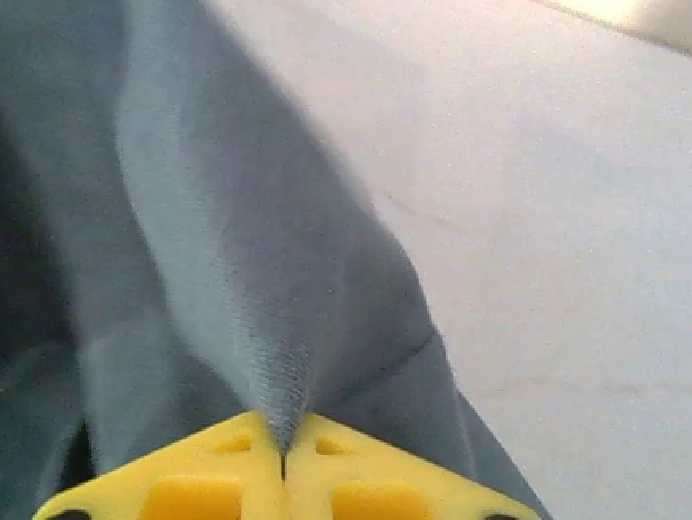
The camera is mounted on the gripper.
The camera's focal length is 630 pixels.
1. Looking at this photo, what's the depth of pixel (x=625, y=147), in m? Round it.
0.44m
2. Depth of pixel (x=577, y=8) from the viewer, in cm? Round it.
56cm
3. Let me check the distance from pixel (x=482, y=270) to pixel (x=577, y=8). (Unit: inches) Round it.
13in
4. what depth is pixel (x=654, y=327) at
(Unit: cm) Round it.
35cm
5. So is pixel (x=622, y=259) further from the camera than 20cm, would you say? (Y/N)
Y
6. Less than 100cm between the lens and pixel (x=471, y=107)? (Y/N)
Y
